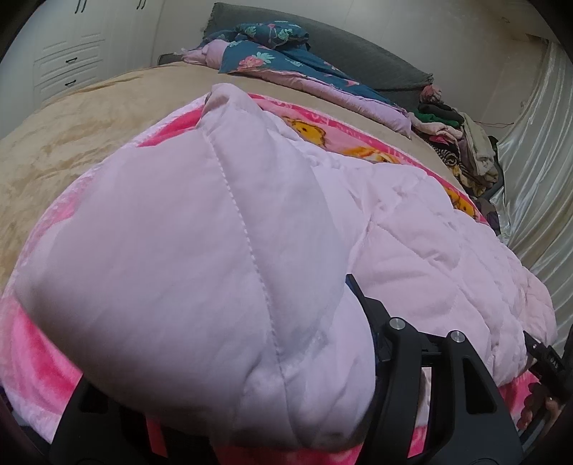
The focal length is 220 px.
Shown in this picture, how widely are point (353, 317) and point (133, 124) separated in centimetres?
54.4

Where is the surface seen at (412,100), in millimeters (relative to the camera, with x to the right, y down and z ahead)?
(1164, -1177, 1545)

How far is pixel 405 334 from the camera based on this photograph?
0.063m

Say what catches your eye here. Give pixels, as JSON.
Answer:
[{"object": "tan bed", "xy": [89, 135]}]

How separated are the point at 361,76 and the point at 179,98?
1.628m

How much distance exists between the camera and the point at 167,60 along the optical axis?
4.074 feet

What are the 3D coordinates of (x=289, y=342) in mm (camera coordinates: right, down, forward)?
(1, 35, 61)

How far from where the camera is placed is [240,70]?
936 millimetres

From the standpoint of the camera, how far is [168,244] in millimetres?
61

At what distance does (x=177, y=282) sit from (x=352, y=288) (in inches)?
2.71

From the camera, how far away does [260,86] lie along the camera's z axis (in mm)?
894

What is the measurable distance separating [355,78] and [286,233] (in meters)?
1.998

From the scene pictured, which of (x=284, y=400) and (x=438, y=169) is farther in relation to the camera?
(x=438, y=169)

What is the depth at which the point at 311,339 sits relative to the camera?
64mm

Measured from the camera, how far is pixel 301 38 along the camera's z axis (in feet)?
3.238

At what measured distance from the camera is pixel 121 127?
351 millimetres

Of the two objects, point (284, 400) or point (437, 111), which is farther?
point (437, 111)

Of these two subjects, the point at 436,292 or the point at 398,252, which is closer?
the point at 436,292
